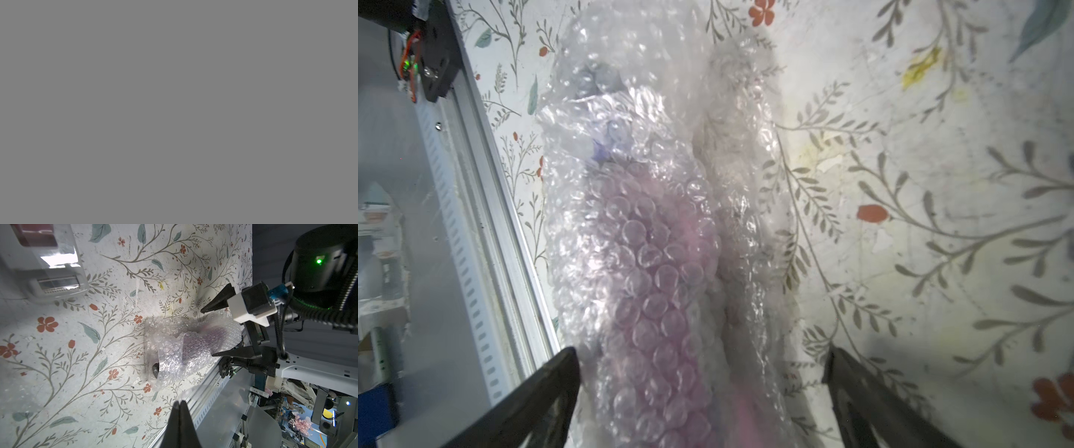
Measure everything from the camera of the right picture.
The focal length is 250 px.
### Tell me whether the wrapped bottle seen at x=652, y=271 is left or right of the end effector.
left

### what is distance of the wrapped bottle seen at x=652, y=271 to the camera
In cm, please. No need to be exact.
9

